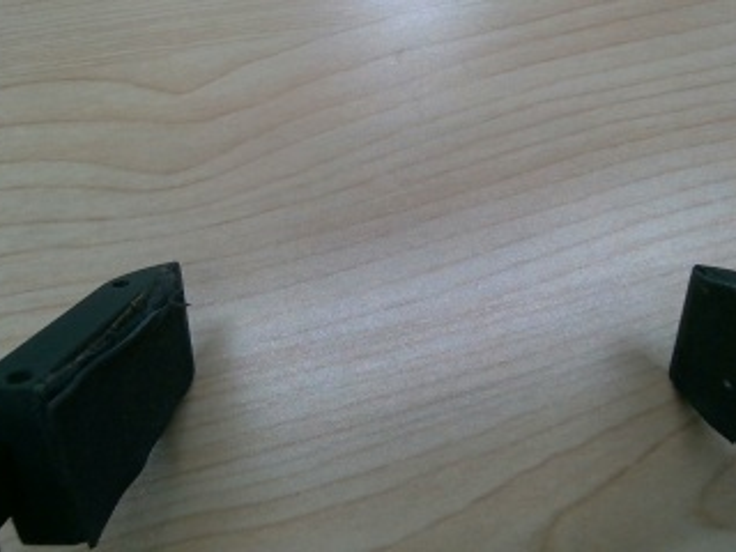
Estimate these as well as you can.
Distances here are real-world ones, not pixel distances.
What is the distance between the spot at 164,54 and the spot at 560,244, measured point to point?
Measured point to point, the spot at 164,54 and the spot at 560,244 are 110 millimetres apart.
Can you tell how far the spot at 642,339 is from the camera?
The estimated depth of the spot at 642,339 from the camera is 95 millimetres.
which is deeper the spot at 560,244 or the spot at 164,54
Depth comparison of the spot at 560,244 and the spot at 164,54: the farther is the spot at 164,54.
